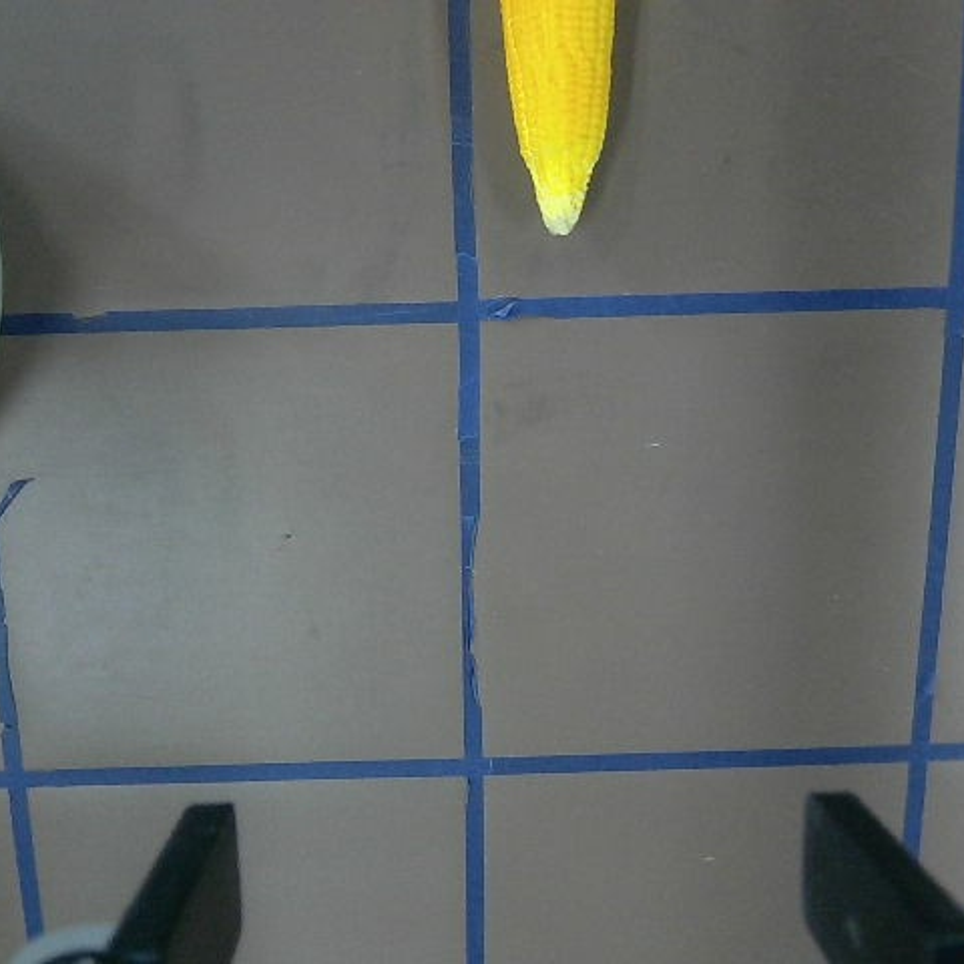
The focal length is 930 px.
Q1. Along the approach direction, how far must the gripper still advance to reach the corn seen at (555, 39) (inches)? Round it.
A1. 10 in

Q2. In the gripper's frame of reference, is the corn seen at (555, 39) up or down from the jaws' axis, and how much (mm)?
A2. Up: 217 mm

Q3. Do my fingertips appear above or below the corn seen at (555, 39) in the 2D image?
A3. Below

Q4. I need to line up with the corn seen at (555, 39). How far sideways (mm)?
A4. Right: 31 mm

